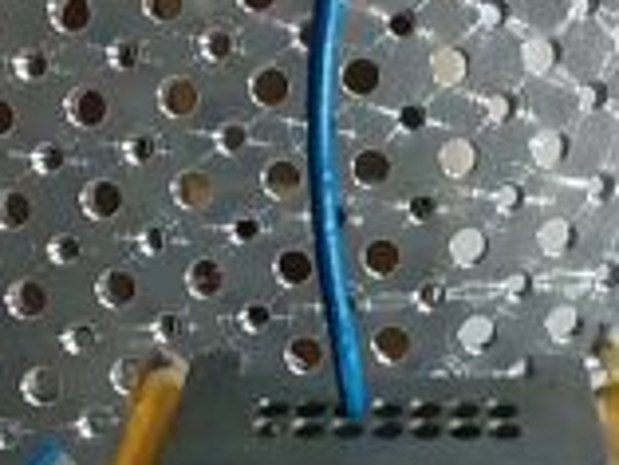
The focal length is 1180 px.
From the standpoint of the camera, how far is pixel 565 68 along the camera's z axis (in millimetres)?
261

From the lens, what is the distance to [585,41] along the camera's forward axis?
0.855ft

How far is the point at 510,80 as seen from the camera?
26.2 cm

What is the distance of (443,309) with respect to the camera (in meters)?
0.267

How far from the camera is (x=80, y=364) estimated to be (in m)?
0.270

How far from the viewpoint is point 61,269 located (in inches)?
10.57

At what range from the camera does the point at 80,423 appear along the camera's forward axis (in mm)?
272

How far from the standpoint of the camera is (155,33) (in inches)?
10.37

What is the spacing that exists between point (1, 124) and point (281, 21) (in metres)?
0.066

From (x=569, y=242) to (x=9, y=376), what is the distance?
131mm

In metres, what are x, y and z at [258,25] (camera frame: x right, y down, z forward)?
(-0.011, -0.045, 0.263)

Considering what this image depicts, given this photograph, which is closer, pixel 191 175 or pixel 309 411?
pixel 309 411

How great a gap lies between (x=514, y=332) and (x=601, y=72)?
0.200 feet

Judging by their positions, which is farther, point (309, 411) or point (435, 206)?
point (435, 206)

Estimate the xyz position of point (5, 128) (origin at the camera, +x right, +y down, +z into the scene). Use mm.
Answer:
(-67, -23, 270)

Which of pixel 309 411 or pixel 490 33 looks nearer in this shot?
pixel 309 411

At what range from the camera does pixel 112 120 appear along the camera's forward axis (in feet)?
0.870

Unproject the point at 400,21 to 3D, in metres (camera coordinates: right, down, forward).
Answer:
(0.020, -0.046, 0.264)

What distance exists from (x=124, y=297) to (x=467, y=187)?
82 mm

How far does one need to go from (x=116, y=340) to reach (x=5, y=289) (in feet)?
0.088

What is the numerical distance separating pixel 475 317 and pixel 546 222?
0.027 m
